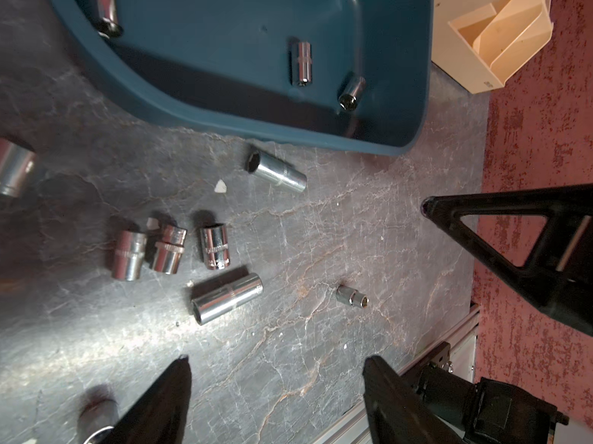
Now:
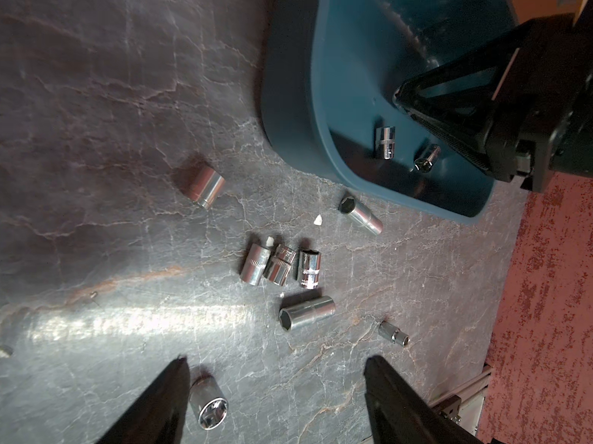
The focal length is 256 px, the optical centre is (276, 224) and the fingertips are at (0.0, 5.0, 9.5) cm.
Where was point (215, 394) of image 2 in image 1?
[104, 424]
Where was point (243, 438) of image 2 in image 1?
out of view
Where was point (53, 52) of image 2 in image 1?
out of view
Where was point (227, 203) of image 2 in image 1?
[66, 184]
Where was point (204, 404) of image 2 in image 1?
[86, 441]
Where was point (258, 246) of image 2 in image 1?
[128, 232]
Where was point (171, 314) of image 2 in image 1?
[14, 341]
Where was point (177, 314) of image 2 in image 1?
[26, 338]
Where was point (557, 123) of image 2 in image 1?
out of view
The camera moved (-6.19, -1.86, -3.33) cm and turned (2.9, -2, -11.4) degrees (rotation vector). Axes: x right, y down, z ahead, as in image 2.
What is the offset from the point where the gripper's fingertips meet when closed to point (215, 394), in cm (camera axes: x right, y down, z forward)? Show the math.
In image 1: (104, 424)
Lens distortion: small
With the camera's turn undone = (104, 424) rotated by (-2.9, 2, 11.4) degrees = (73, 402)
Disparity in x = 73 − 215 = -142 px
Pixels from centre = 73 − 276 = -203 px
Depth = (focal length × move right − pixels from centre × move ahead) ÷ disparity = (256 × (-6.19) − (-203) × (-3.33)) ÷ (-142) = (-1584.64 − 675.99) ÷ (-142) = -2260.63 ÷ (-142) = 15.9 cm
Right of the camera ≈ -3.8 cm
Down from the camera ≈ 9.9 cm
Offset = (right, down, depth) − fingertips = (-3.8, 9.9, 15.9) − (0.0, 5.0, 9.5) = (-3.8, 4.9, 6.4) cm
Between the fingers? no
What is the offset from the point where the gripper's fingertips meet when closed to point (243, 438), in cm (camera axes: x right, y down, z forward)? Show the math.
In image 1: out of view, so can't triangulate
Estimated depth ≈ 20.1 cm
Right of the camera ≈ -2.6 cm
Down from the camera ≈ 15.8 cm
Offset = (right, down, depth) − fingertips = (-2.6, 15.8, 20.1) − (0.0, 5.0, 9.5) = (-2.6, 10.8, 10.6) cm
Between the fingers? no
